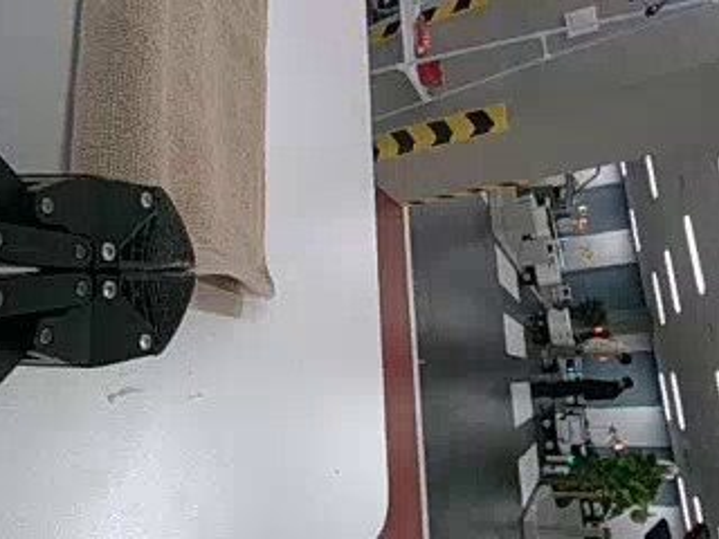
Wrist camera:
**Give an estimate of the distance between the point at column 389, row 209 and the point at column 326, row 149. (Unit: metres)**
It comes to 2.630 metres.

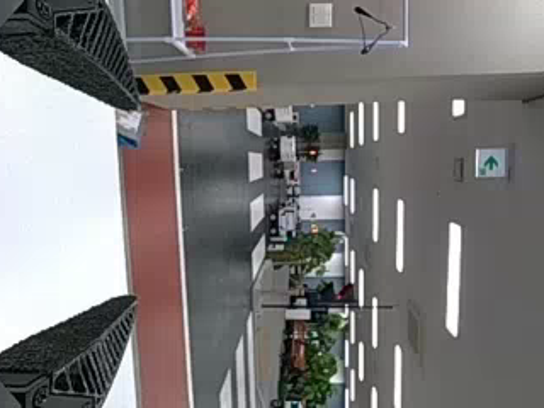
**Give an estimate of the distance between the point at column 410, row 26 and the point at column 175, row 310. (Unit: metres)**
It comes to 2.664 metres.

